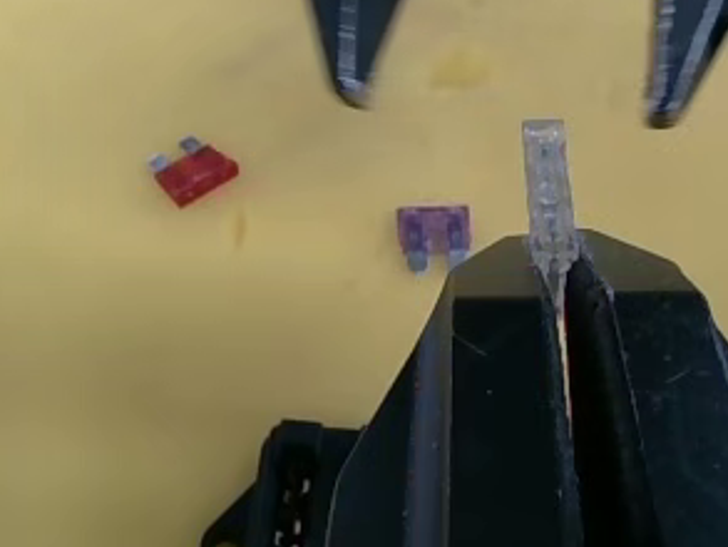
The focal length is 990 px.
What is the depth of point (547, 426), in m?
0.064
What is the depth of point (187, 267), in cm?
23.4
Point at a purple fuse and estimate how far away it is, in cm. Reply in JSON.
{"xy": [433, 234], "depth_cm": 24.4}
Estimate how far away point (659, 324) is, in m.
0.073
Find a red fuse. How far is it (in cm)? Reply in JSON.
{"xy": [192, 175], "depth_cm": 24.7}
